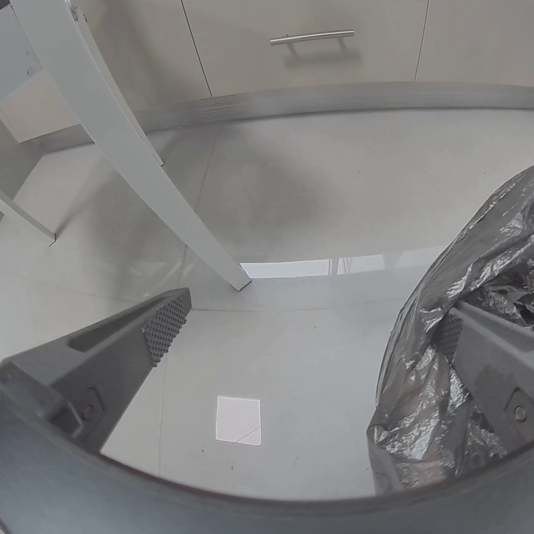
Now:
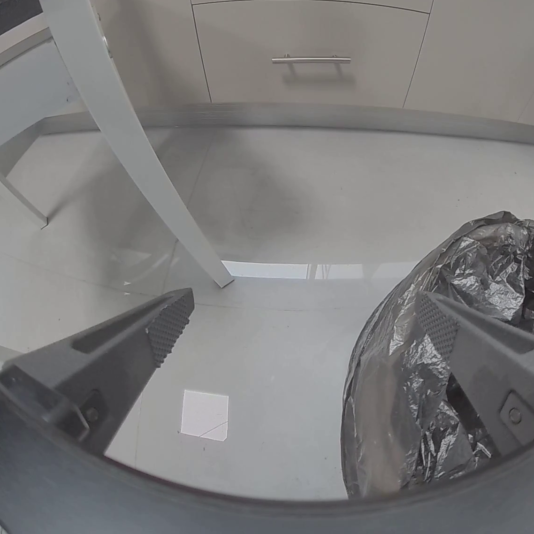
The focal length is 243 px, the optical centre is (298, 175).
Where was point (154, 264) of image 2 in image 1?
[165, 272]
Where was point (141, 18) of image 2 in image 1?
[129, 17]
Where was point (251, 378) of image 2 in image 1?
[279, 387]
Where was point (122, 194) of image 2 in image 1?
[128, 202]
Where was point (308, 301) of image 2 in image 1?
[335, 297]
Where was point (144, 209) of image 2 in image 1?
[151, 215]
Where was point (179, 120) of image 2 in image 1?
[181, 121]
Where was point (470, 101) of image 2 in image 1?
[484, 67]
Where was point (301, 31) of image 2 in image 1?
[298, 9]
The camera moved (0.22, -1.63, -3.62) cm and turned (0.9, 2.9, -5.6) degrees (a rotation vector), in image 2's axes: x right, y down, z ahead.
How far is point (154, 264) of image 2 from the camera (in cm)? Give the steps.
In image 1: (165, 272)
Lens distortion: too large to triangulate
Estimated depth ≈ 38.9 cm
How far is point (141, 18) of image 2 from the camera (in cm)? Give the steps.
In image 1: (129, 17)
Lens distortion: too large to triangulate
Estimated depth ≈ 38.4 cm
